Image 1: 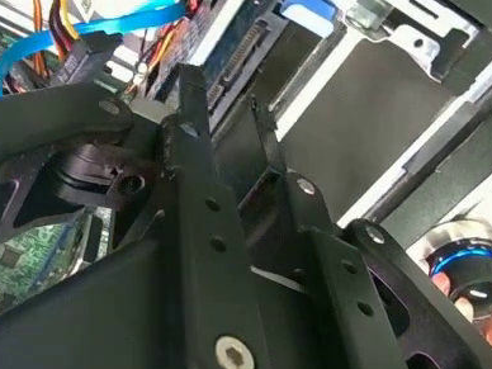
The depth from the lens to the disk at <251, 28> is 167 mm.
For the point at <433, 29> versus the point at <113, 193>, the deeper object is the point at <433, 29>.
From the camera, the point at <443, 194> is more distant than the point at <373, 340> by 104 mm.
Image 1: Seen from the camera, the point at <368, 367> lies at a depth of 76 mm.
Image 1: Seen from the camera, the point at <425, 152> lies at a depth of 181 mm.
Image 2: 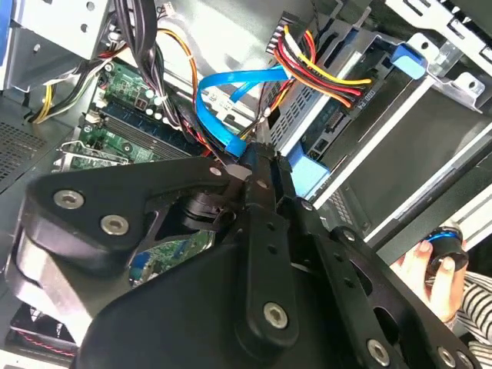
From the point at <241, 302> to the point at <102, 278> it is 31 mm.
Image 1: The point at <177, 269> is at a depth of 75 mm.
